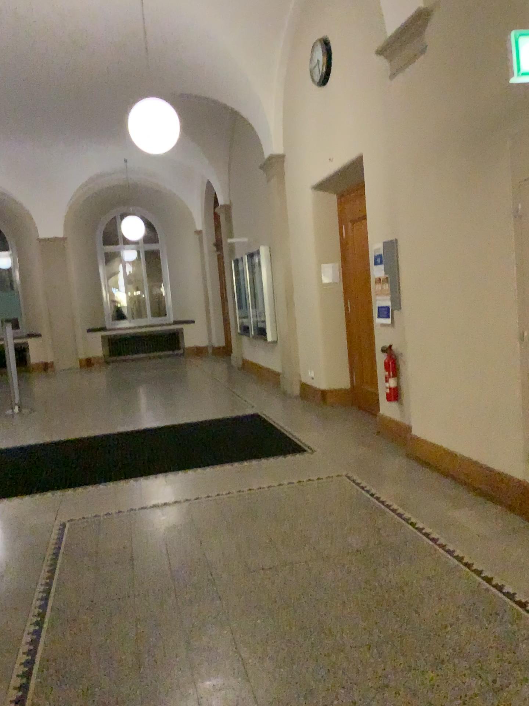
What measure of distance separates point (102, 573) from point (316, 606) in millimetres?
1214

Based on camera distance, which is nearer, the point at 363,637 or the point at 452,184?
the point at 363,637

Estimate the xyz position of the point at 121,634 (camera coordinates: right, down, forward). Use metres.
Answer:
(-0.62, 1.26, 2.56)

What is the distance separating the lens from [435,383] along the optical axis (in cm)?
441

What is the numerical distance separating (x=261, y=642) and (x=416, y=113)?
3603 millimetres

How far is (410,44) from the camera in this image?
4199 millimetres

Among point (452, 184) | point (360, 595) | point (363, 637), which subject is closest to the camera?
point (363, 637)

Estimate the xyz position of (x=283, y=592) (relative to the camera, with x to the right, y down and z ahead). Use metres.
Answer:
(0.10, 1.18, 2.80)

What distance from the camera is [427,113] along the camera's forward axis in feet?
13.4

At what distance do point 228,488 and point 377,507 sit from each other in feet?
3.87

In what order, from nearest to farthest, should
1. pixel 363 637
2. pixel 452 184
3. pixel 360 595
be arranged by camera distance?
pixel 363 637 < pixel 360 595 < pixel 452 184

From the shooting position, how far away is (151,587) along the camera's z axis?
2.95 metres

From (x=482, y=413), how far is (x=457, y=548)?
3.41ft

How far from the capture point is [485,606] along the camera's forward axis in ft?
8.40

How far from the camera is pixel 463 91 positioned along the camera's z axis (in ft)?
12.0

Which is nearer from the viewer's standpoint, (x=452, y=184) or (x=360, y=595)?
(x=360, y=595)

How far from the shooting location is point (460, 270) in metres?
3.91

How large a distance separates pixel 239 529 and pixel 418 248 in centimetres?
243

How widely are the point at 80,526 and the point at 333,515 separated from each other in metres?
1.65

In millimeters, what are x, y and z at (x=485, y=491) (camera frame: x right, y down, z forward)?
(1438, 944, 3807)

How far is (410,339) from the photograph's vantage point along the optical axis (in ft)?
15.4

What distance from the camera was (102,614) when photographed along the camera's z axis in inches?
108
